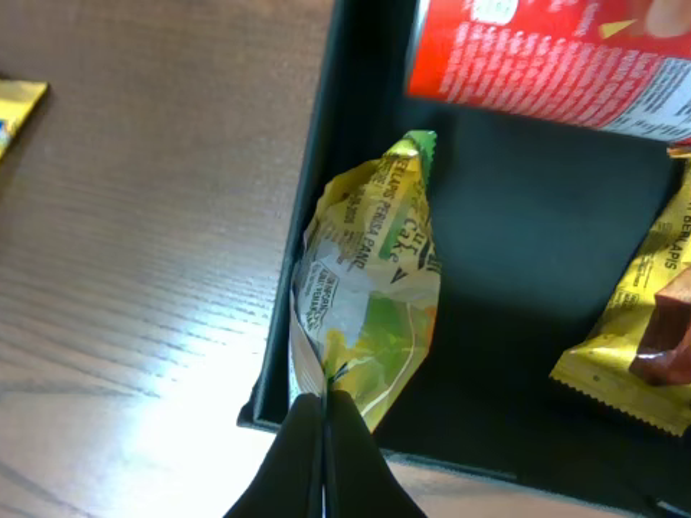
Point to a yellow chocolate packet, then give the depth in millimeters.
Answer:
(667, 324), 177 millimeters

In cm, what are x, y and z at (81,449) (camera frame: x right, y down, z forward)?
(-13.3, 9.6, 22.6)

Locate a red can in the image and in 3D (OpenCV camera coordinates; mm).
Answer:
[580,65], at (65, -54, 132)

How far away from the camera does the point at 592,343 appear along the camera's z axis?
183 millimetres

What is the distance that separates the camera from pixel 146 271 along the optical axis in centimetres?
21.1

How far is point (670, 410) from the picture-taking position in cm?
18.5

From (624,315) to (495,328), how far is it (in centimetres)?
4.8

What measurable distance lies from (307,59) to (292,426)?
162 millimetres

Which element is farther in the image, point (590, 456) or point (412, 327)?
point (590, 456)

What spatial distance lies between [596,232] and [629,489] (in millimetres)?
99

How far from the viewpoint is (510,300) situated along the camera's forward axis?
0.668 feet

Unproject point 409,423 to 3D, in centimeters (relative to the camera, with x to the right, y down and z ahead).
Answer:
(2.1, 5.5, 15.6)

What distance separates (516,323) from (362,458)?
0.152m

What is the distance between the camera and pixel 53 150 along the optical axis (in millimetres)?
204

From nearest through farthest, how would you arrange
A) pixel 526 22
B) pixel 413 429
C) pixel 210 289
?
pixel 526 22, pixel 413 429, pixel 210 289

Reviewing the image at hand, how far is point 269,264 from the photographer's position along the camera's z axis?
0.683 ft

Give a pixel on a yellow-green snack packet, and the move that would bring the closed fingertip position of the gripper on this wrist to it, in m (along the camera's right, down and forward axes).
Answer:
(367,274), offset (0.012, -0.030, 0.038)

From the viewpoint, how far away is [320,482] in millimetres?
67

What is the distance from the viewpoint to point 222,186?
0.204 meters

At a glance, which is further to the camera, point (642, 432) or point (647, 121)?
point (642, 432)
